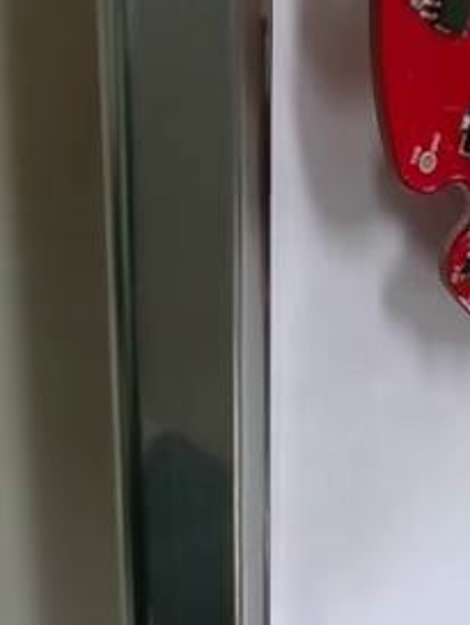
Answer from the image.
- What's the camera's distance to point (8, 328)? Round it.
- about 11 centimeters
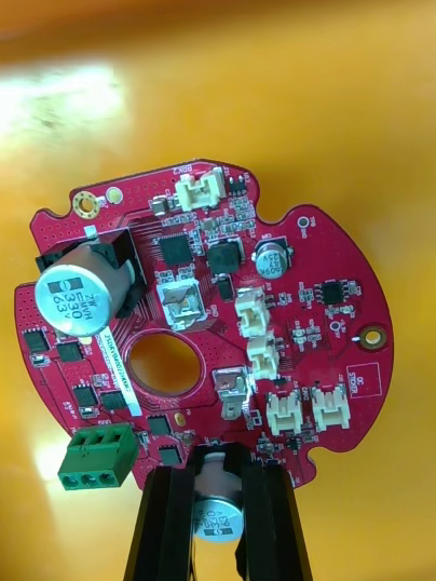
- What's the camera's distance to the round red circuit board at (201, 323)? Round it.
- about 11 centimeters
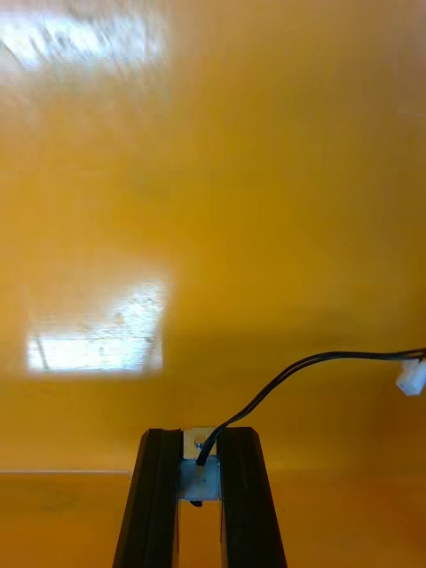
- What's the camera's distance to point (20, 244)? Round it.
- about 9 centimeters
